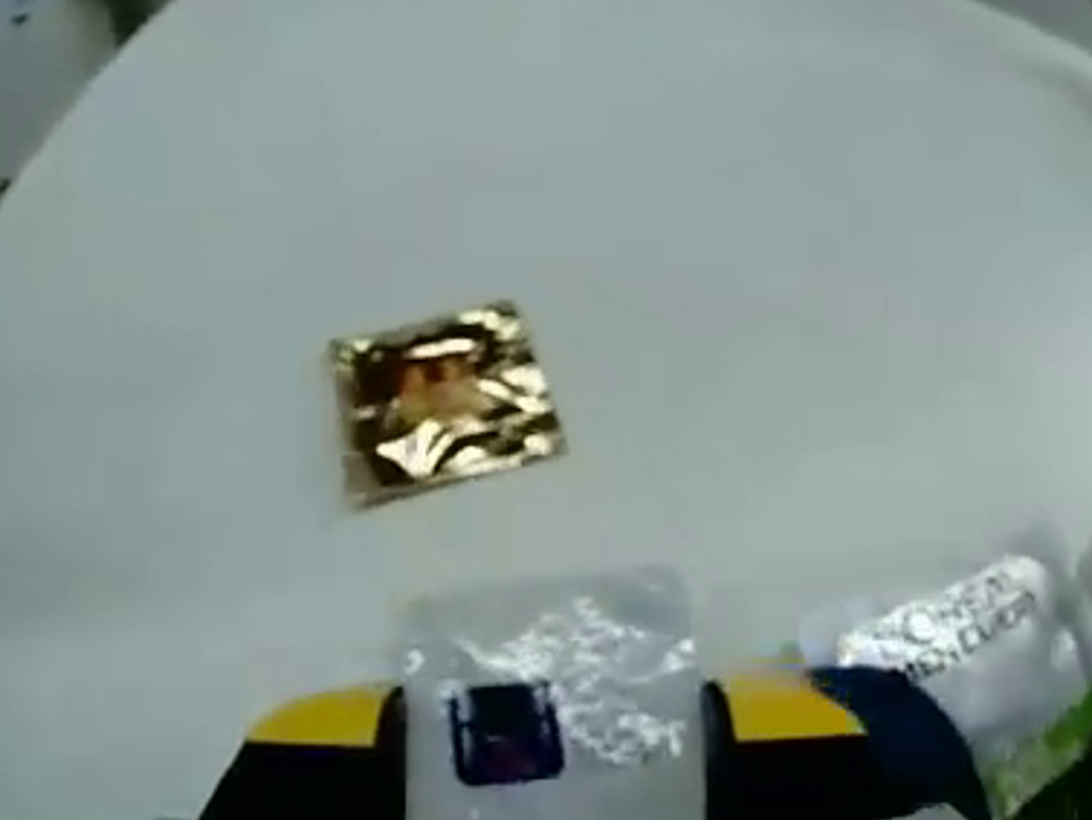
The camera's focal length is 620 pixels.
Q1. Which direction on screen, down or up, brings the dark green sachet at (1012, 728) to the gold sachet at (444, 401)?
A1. up

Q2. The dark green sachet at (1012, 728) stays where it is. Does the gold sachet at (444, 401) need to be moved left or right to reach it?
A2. right

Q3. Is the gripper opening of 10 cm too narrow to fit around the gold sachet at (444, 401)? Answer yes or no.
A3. no

